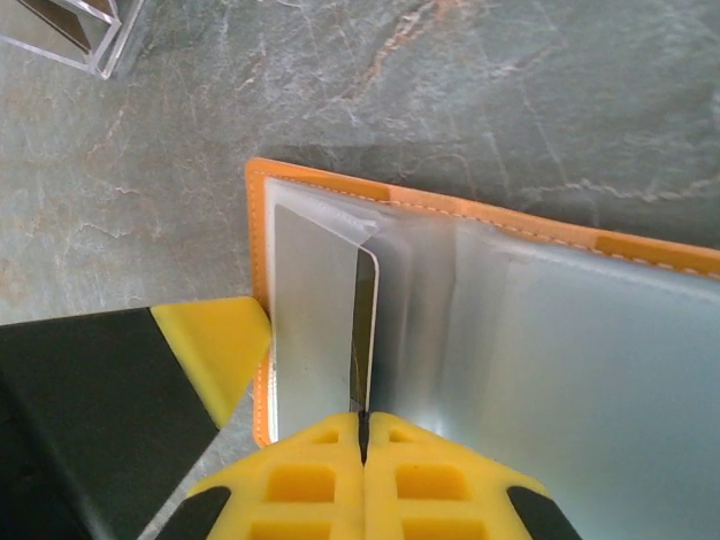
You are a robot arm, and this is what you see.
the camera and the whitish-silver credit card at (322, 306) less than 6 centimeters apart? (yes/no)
no

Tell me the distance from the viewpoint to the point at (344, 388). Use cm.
11.1 centimeters

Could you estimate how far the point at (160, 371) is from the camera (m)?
0.108 meters

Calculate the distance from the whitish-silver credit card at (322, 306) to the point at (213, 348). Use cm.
3.2 centimeters

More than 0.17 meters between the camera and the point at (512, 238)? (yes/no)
no

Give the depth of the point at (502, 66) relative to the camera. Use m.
0.085 meters

